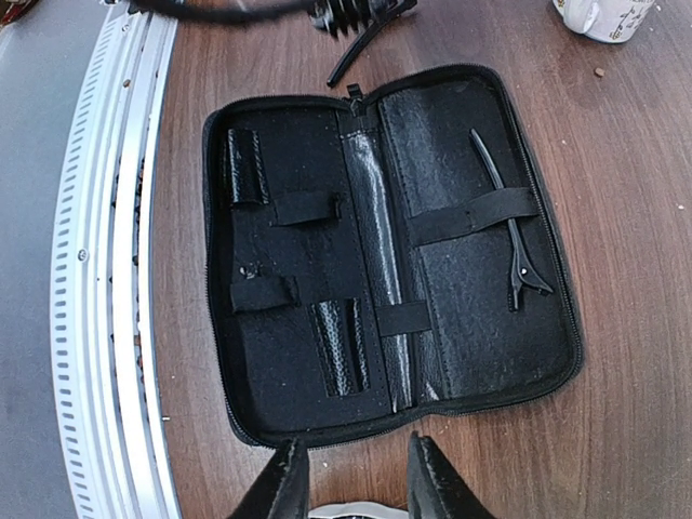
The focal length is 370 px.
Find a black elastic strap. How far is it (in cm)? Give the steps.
Pixel: (446, 224)
Opposite edges: (468, 202), (476, 232)
Apparent span = √((476 − 468)² + (232 − 202)²) = 31 px
Physical span ≈ 1.8 cm
Distance = focal length × physical span ÷ apparent span = 370 × 1.8 ÷ 31 = 21.5 cm
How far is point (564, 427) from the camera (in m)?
0.190
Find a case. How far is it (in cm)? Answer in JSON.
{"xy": [375, 231], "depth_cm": 22.3}
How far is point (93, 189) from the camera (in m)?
0.276
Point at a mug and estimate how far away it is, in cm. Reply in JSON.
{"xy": [607, 21], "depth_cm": 20.7}
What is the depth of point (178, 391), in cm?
23.1
